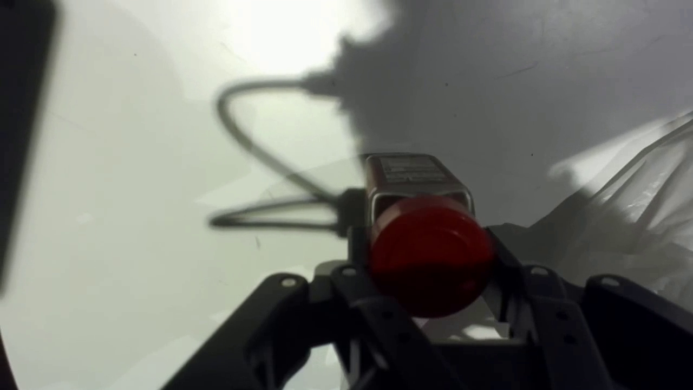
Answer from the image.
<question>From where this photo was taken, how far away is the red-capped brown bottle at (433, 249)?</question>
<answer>13.7 centimeters</answer>
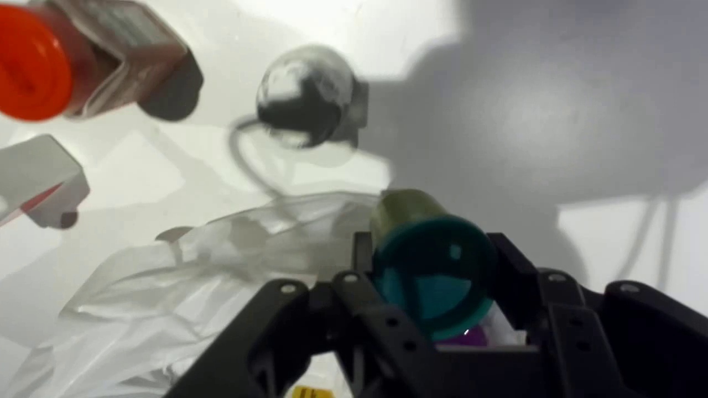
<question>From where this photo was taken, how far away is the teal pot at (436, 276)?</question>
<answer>15.6 centimeters</answer>
